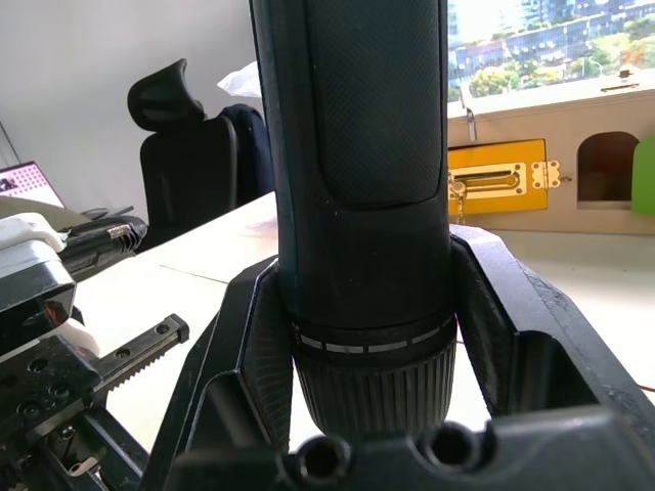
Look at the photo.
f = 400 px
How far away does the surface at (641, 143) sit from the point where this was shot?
Looks like 12.2 in.
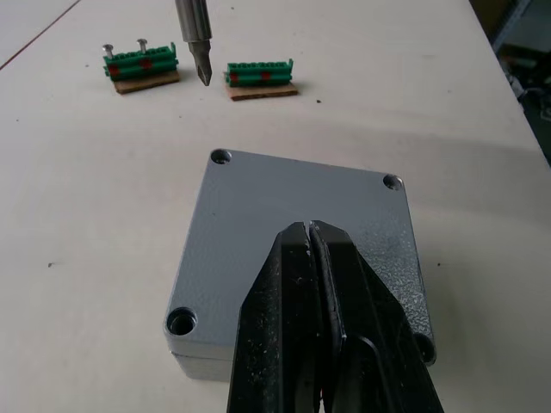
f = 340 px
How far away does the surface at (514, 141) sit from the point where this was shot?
Looks like 9.9 in.
